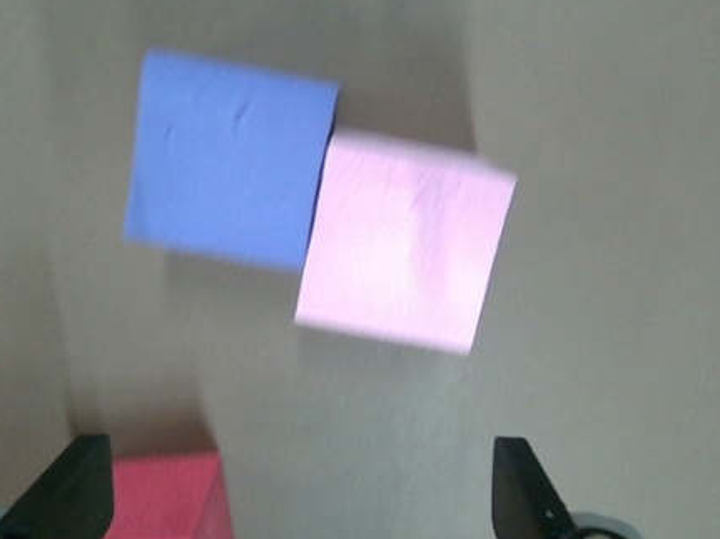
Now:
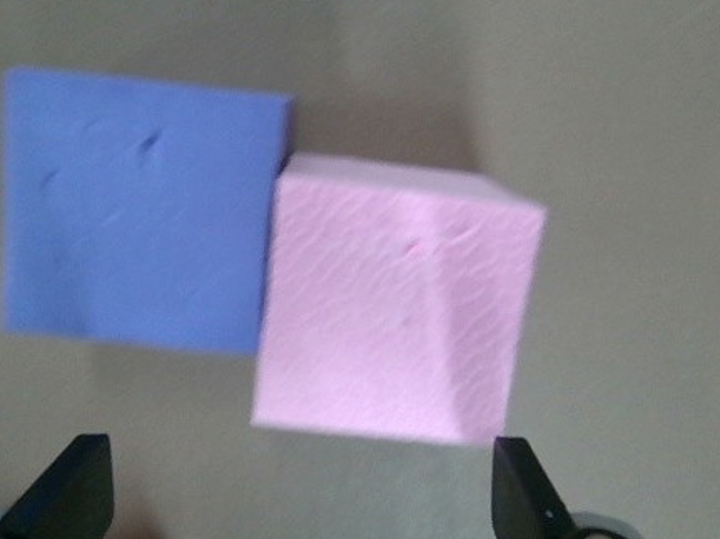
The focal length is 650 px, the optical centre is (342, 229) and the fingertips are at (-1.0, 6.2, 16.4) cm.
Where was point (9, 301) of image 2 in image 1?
[132, 217]
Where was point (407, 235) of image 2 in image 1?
[414, 195]
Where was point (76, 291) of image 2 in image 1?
[179, 214]
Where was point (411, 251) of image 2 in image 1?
[416, 206]
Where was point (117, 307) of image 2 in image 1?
[207, 229]
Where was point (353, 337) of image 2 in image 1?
[370, 265]
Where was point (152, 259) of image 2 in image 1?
[235, 196]
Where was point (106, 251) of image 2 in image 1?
[203, 188]
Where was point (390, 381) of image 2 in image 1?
[394, 298]
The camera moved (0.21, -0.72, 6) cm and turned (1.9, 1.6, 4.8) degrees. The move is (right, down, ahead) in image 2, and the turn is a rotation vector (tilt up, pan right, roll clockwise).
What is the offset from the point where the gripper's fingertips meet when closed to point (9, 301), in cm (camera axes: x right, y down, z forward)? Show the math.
Match in image 1: (132, 217)
Lens distortion: small
Without the rotation = (132, 217) rotated by (-1.9, -1.6, -4.8) degrees = (112, 257)
Shift in x = 112 - 9 = 103 px
Pixels from centre = 112 - 342 = -230 px
Depth = (focal length · move right - pixels from centre · move ahead) / shift = (650 · 0.21 - (-230) · 6) / 103 = (136.5 - (-1380)) / 103 = 1516.5 / 103 = 14.7 cm
Right of the camera = (x - centre x) · depth / focal length = (9 - 342) · 14.7 / 650 = -7.5 cm
Down from the camera = (y - centre y) · depth / focal length = (301 - 229) · 14.7 / 650 = 1.6 cm
From the fingertips = (right, down, depth) - fingertips = (-7.5, 1.6, 14.7) - (-1.0, 6.2, 16.4) = (-6.5, -4.6, -1.7) cm
Between the fingers? no
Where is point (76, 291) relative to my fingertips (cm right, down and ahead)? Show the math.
Match in image 1: (179, 214)
Lens distortion: small
Without the rotation = (179, 214) rotated by (-1.9, -1.6, -4.8) degrees = (160, 250)
Shift in x = 160 - 76 = 84 px
Pixels from centre = 160 - 342 = -182 px
Depth = (focal length · move right - pixels from centre · move ahead) / shift = (650 · 0.21 - (-182) · 6) / 84 = (136.5 - (-1092)) / 84 = 1228.5 / 84 = 14.6 cm
Right of the camera = (x - centre x) · depth / focal length = (76 - 342) · 14.6 / 650 = -6.0 cm
Down from the camera = (y - centre y) · depth / focal length = (291 - 229) · 14.6 / 650 = 1.4 cm
From the fingertips = (right, down, depth) - fingertips = (-6.0, 1.4, 14.6) - (-1.0, 6.2, 16.4) = (-5.0, -4.8, -1.8) cm
Between the fingers? no
